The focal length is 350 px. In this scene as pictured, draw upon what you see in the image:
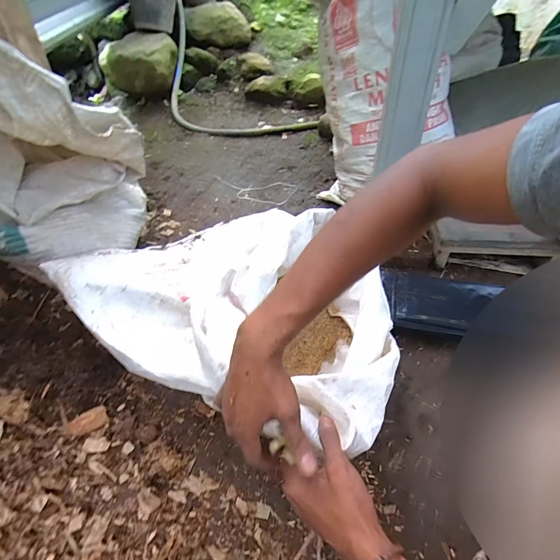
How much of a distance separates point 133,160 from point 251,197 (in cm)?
38.3

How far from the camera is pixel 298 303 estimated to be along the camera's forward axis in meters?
0.326

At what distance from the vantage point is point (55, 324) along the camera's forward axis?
702 millimetres

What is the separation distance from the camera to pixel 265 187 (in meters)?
1.104

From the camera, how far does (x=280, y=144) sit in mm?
1300

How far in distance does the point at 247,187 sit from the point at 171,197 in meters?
0.237

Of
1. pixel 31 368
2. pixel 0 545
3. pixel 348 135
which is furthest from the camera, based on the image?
pixel 348 135

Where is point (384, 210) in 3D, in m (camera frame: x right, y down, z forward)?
(0.093, -0.062, 0.310)

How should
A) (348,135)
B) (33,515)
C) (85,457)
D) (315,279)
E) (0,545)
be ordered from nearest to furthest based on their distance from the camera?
(315,279), (0,545), (33,515), (85,457), (348,135)

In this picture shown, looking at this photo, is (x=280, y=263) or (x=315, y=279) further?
(x=280, y=263)

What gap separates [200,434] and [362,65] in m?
0.833

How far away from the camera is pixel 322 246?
0.330 metres

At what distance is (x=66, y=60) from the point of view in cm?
158.1

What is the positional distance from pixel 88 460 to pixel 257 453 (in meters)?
0.321

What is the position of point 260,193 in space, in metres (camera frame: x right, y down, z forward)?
(-0.059, -0.264, 1.075)

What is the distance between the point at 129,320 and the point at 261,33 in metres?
1.654

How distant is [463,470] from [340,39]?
89.3cm

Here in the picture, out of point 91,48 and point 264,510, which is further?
point 91,48

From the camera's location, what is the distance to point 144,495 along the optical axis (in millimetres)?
483

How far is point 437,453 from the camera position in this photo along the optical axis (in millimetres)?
531

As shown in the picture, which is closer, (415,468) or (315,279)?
(315,279)

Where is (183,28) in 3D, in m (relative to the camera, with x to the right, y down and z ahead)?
(-0.419, -1.093, 1.537)

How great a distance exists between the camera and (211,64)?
62.41 inches
